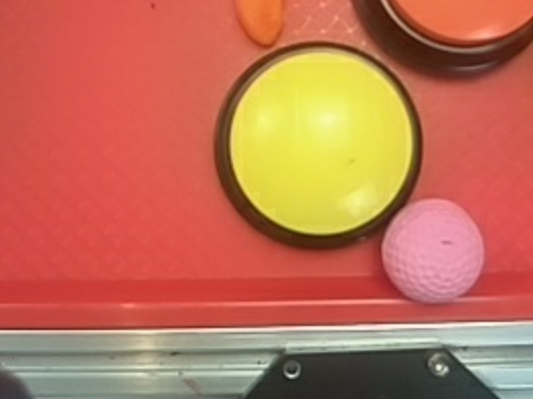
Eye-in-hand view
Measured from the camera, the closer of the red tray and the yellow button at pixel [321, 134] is the yellow button.
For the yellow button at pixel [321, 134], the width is 7.9 centimetres.
